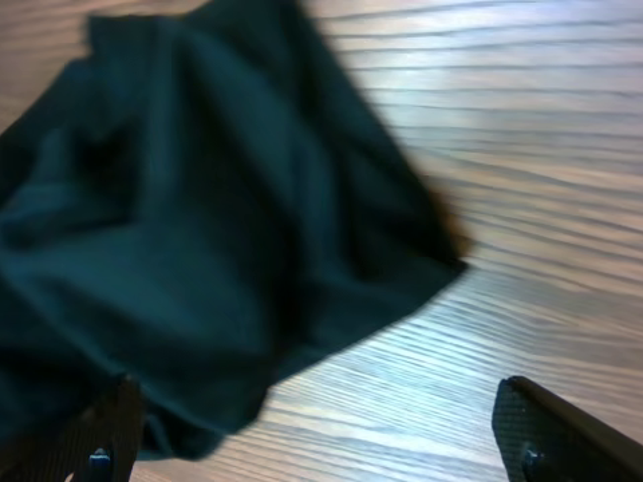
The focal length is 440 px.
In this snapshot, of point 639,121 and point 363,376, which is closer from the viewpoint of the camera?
point 639,121

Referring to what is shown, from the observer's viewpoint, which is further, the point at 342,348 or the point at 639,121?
the point at 342,348

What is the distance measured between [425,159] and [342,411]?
0.159 metres

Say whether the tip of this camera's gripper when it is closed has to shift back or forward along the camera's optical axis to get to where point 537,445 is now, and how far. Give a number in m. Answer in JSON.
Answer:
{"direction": "back", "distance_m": 0.017}

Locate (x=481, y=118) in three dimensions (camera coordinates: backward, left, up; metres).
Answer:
(-0.188, -0.069, 0.053)

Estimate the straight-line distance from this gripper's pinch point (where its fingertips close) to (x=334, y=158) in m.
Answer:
0.110

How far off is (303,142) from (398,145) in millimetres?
55

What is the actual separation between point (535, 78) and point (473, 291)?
0.325 ft

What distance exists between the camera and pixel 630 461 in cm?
5.9

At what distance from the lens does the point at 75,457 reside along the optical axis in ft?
0.227

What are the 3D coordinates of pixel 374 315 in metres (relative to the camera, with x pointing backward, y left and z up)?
(-0.196, -0.024, -0.033)

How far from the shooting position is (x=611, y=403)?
208mm

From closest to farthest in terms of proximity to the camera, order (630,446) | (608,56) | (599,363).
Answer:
(630,446) → (608,56) → (599,363)

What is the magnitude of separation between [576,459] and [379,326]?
0.136m

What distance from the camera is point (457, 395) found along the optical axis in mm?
235

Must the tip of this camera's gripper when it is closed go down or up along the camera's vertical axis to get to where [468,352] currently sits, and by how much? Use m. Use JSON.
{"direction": "down", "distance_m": 0.023}

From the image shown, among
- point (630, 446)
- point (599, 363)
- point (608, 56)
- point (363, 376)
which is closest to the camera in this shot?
point (630, 446)

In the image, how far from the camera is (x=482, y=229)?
203 millimetres

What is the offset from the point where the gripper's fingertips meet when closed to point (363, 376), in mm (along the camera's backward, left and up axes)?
(-156, -25, -44)

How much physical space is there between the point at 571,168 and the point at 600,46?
0.047 m

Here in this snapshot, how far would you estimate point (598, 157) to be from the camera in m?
0.178

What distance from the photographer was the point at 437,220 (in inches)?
8.06

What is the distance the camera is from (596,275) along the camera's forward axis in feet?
0.632

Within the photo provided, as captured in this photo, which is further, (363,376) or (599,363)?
(363,376)

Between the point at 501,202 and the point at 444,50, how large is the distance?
71 millimetres

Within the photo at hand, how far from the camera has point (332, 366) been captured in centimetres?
25.6

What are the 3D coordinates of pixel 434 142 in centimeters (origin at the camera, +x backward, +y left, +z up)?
(-19.8, -5.1, 4.5)
